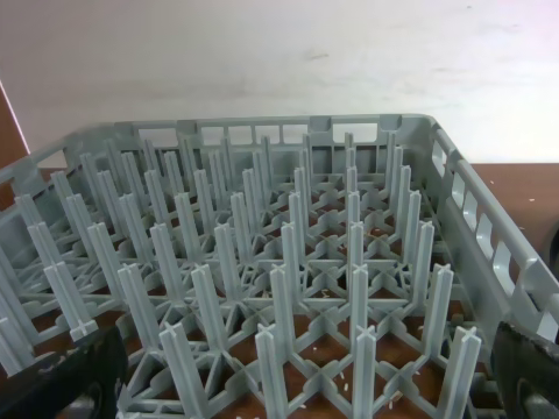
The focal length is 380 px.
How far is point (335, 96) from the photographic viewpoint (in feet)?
1.873

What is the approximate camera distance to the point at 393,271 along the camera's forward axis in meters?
0.350

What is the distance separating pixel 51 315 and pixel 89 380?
1.030ft

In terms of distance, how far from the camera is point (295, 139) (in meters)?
0.533

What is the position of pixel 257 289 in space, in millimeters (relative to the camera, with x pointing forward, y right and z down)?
(350, -19, 73)

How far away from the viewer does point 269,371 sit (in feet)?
0.696

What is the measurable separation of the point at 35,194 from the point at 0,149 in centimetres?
25.5

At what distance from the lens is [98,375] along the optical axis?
88 mm

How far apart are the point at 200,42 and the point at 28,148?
37.4 centimetres

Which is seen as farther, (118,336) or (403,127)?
(403,127)

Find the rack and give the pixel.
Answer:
(287, 268)

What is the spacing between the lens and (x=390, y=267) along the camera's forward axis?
36.1 cm

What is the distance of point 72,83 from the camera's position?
62.5 centimetres

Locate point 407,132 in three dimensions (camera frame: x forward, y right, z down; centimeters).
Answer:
(49.8, 17.2, -10.5)

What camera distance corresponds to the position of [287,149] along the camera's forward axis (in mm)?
535

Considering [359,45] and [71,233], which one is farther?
[359,45]

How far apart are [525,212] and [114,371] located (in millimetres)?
494

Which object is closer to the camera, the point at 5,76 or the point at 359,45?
the point at 359,45
